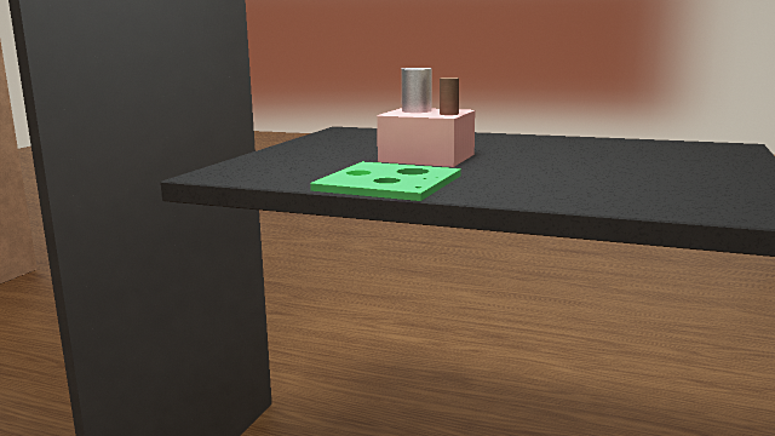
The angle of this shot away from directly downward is 74 deg.
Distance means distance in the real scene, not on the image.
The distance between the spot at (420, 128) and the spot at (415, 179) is 162 mm.
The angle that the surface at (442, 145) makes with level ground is 90 deg.
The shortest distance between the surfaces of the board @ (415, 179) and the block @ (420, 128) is 57 mm.
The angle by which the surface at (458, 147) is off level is 90 deg.
